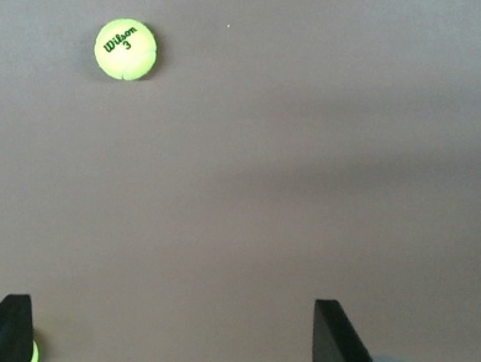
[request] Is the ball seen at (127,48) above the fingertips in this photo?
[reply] yes
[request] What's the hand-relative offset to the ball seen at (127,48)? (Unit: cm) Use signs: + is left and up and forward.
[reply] [7.2, 13.4, 36.3]
